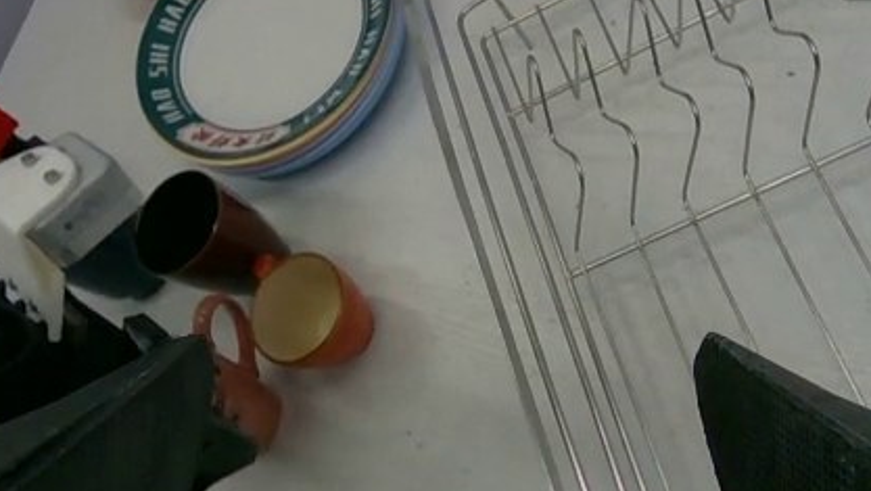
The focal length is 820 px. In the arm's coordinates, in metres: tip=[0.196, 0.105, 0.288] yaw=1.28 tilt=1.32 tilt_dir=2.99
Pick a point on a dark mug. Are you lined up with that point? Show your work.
Dark mug: pixel (191, 235)
Going straight down, the gripper lands at: (730, 474)
Offset right in the picture ≈ -0.297 m
Offset up in the picture ≈ 0.153 m
Picture right, in the arm's axes = (cos(yaw), sin(yaw)) = (cos(1.28), sin(1.28)) = (0.287, 0.958)
Picture up, in the arm's axes = (-sin(yaw), cos(yaw)) = (-0.958, 0.287)
Move = offset right × picture right + offset up × picture up = -0.297 × (0.287, 0.958) + 0.153 × (-0.958, 0.287) = (-0.232, -0.241) m
Goal = tip + move = (0.196, 0.105) + (-0.232, -0.241) = (-0.036, -0.136) m
Length of the move = √((-0.232)² + (-0.241)²) = 0.335 m
Lined up (within 0.02 m)? 0.335 ≥ 0.02, so no
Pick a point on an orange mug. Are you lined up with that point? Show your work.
Orange mug: pixel (316, 308)
Going straight down, the gripper lands at: (730, 474)
Offset right in the picture ≈ -0.200 m
Offset up in the picture ≈ 0.094 m
Picture right, in the arm's axes = (cos(yaw), sin(yaw)) = (cos(1.28), sin(1.28)) = (0.287, 0.958)
Picture up, in the arm's axes = (-sin(yaw), cos(yaw)) = (-0.958, 0.287)
Move = offset right × picture right + offset up × picture up = -0.200 × (0.287, 0.958) + 0.094 × (-0.958, 0.287) = (-0.147, -0.165) m
Goal = tip + move = (0.196, 0.105) + (-0.147, -0.165) = (0.049, -0.060) m
Length of the move = √((-0.147)² + (-0.165)²) = 0.221 m
Lined up (within 0.02 m)? 0.221 ≥ 0.02, so no
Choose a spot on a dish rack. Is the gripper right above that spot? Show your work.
Dish rack: pixel (752, 86)
Going straight down, the gripper lands at: (730, 474)
Offset right in the picture ≈ 0.036 m
Offset up in the picture ≈ 0.197 m
Picture right, in the arm's axes = (cos(yaw), sin(yaw)) = (cos(1.28), sin(1.28)) = (0.287, 0.958)
Picture up, in the arm's axes = (-sin(yaw), cos(yaw)) = (-0.958, 0.287)
Move = offset right × picture right + offset up × picture up = 0.036 × (0.287, 0.958) + 0.197 × (-0.958, 0.287) = (-0.178, 0.091) m
Goal = tip + move = (0.196, 0.105) + (-0.178, 0.091) = (0.018, 0.196) m
Length of the move = √((-0.178)² + 0.091²) = 0.200 m
Lined up (within 0.02 m)? 0.200 ≥ 0.02, so no
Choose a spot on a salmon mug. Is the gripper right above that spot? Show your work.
Salmon mug: pixel (234, 375)
Going straight down, the gripper lands at: (730, 474)
Offset right in the picture ≈ -0.269 m
Offset up in the picture ≈ 0.067 m
Picture right, in the arm's axes = (cos(yaw), sin(yaw)) = (cos(1.28), sin(1.28)) = (0.287, 0.958)
Picture up, in the arm's axes = (-sin(yaw), cos(yaw)) = (-0.958, 0.287)
Move = offset right × picture right + offset up × picture up = -0.269 × (0.287, 0.958) + 0.067 × (-0.958, 0.287) = (-0.141, -0.238) m
Goal = tip + move = (0.196, 0.105) + (-0.141, -0.238) = (0.055, -0.133) m
Length of the move = √((-0.141)² + (-0.238)²) = 0.277 m
Lined up (within 0.02 m)? 0.277 ≥ 0.02, so no
